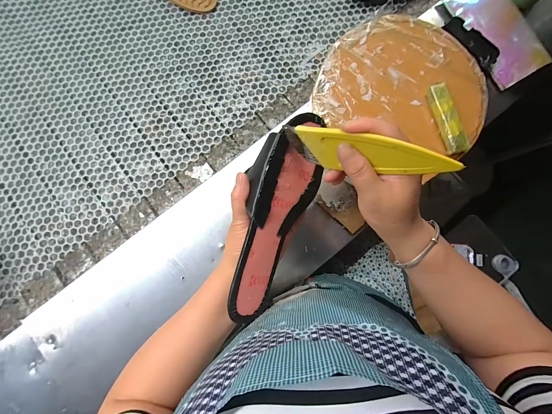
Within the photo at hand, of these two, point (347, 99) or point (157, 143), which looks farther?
point (157, 143)

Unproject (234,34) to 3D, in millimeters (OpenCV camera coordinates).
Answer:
(-85, -348, 473)

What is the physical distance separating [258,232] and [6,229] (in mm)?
501

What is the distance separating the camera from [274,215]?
10.22 inches

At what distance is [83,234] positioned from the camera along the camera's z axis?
42.1cm

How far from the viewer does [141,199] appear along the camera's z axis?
0.430 meters

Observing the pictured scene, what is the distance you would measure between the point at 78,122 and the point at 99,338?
1.290 ft

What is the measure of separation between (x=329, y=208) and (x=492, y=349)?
0.832ft

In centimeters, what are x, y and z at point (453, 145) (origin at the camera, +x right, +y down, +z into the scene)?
(24.7, -8.5, 32.4)

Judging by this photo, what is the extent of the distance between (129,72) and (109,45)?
76mm

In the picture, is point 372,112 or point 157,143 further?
point 157,143

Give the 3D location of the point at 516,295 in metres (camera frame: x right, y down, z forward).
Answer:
(0.925, 0.338, 0.898)

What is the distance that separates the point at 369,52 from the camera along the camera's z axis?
353 millimetres

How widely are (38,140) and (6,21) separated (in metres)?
0.278

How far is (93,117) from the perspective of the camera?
0.453 meters

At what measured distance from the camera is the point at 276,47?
46.8 cm

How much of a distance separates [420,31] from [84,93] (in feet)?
1.993

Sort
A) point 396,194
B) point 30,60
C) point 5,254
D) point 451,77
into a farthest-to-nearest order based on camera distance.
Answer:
1. point 30,60
2. point 5,254
3. point 451,77
4. point 396,194

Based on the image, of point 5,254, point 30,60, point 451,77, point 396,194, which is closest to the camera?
point 396,194

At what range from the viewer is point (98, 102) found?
45.8 cm

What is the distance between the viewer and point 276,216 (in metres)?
0.262

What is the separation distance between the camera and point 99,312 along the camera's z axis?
15.07 inches
